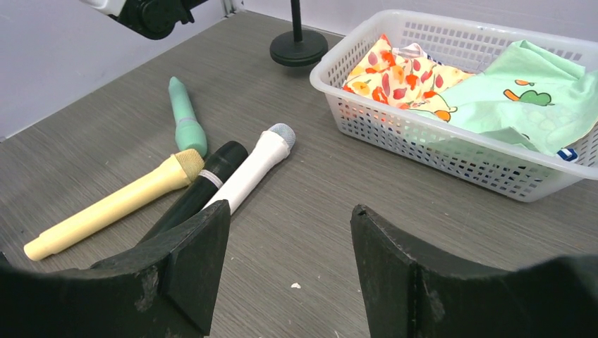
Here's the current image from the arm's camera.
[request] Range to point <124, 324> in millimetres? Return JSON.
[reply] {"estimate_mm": 60}
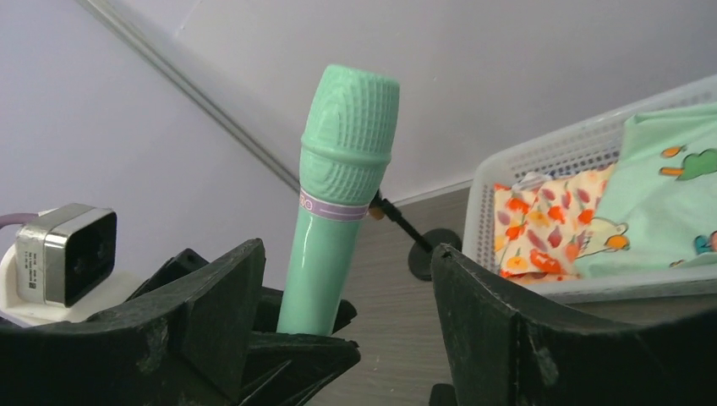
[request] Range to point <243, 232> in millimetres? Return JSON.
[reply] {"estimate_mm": 869}
